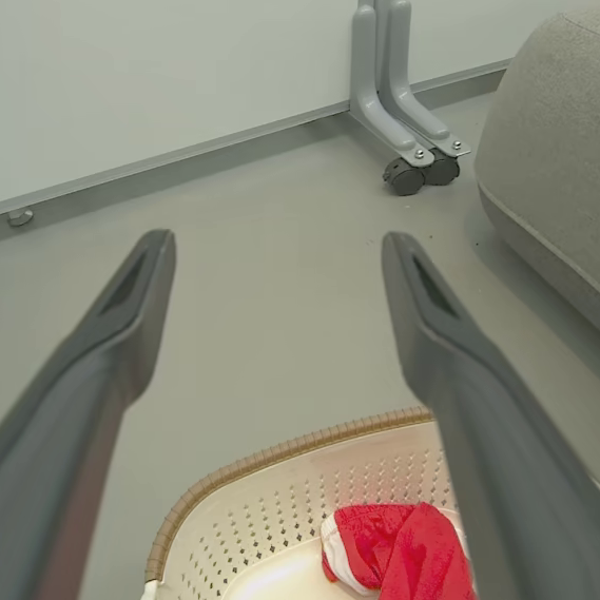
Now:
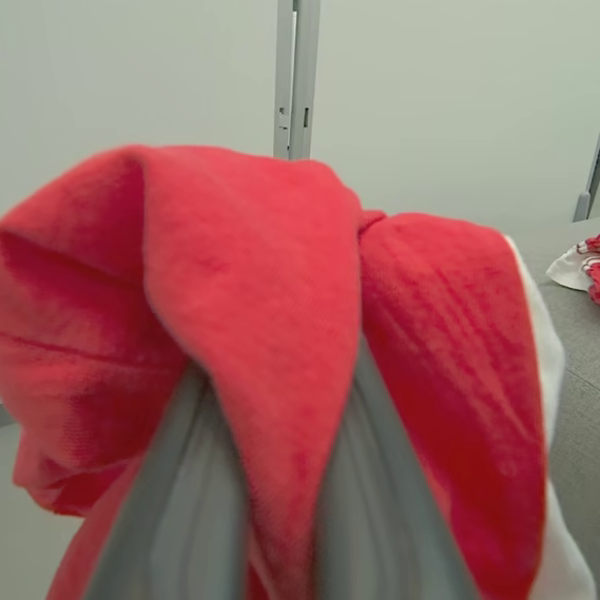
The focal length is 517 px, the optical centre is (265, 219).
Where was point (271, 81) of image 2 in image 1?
out of view
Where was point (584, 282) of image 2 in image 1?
out of view
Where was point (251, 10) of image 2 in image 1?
out of view
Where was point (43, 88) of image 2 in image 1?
out of view
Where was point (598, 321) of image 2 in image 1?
out of view
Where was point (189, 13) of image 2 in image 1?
out of view
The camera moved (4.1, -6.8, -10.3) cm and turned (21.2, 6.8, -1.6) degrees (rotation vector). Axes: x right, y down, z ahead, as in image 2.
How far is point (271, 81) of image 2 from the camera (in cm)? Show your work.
Match in image 1: out of view, so can't triangulate
Depth: about 87.2 cm
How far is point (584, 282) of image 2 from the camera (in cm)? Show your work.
Match in image 1: out of view, so can't triangulate
Depth: about 57.1 cm
